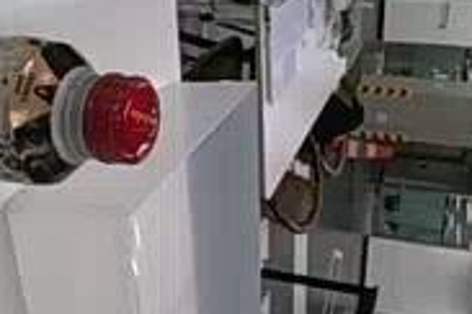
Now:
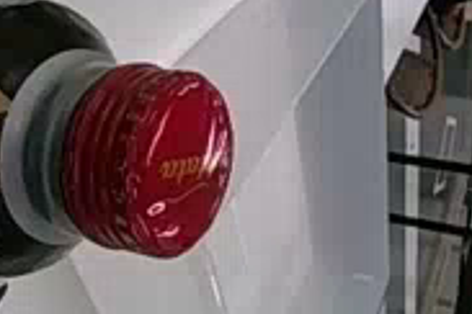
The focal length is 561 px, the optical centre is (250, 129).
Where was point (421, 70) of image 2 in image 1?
[304, 191]
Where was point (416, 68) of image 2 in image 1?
[299, 189]
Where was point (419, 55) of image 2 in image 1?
[301, 177]
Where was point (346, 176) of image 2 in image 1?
[227, 244]
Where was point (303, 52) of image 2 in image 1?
[196, 124]
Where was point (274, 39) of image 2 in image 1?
[176, 117]
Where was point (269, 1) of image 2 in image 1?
[173, 96]
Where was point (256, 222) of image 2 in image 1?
[150, 274]
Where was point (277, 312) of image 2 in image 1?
out of view
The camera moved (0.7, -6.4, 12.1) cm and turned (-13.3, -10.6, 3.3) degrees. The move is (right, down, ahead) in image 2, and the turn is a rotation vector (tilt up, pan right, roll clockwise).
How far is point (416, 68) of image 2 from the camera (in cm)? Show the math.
Same point in image 1: (299, 189)
Lens distortion: small
Without the rotation = (299, 189) rotated by (13.3, 10.6, -3.3) degrees = (407, 52)
Shift in y = 52 - 68 = -16 px
Pixels from centre = 52 - 129 = -77 px
Depth = (focal length * move down - pixels from centre * move ahead) / shift = (561 * (-6.4) - (-77) * 12.1) / (-16) = (-3590.4 - (-931.7)) / (-16) = -2658.7 / (-16) = 166.2 cm
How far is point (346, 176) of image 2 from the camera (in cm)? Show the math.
Same point in image 1: (227, 244)
Lens distortion: small
Without the rotation = (227, 244) rotated by (13.3, 10.6, -3.3) degrees = (334, 111)
Shift in y = 111 - 176 = -65 px
Pixels from centre = 111 - 129 = -18 px
Depth = (focal length * move down - pixels from centre * move ahead) / shift = (561 * (-6.4) - (-18) * 12.1) / (-65) = (-3590.4 - (-217.8)) / (-65) = -3372.6 / (-65) = 51.9 cm
